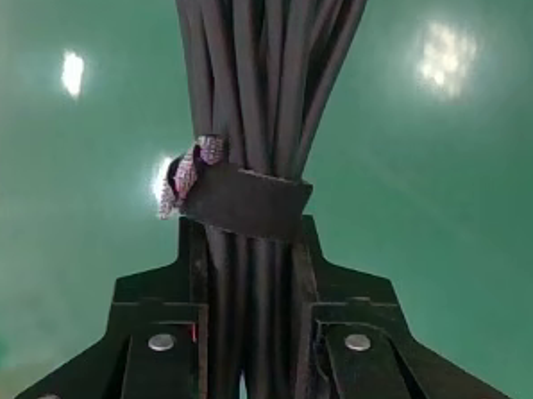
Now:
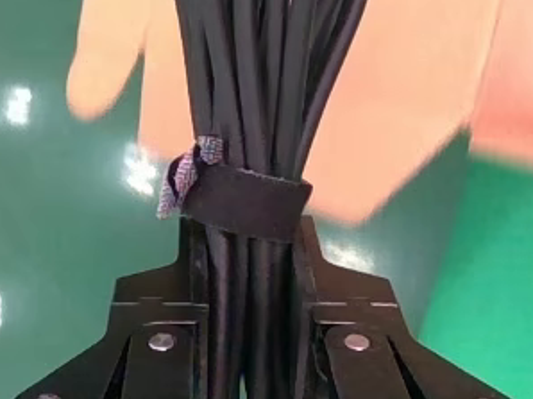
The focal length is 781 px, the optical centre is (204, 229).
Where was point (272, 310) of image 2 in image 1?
moved
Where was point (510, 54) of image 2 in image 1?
out of view
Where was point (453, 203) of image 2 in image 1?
out of view
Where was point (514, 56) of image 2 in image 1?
out of view
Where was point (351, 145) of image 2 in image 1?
out of view
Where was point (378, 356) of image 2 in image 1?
on the gripper
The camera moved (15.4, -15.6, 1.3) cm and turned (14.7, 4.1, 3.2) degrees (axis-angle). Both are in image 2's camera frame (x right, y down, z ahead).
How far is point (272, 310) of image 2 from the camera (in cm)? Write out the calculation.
In image 1: it moved, so can't triangulate
Depth by eye ≈ 14.7 cm
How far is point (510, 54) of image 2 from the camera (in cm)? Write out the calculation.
In image 1: out of view, so can't triangulate
Depth by eye ≈ 27.3 cm
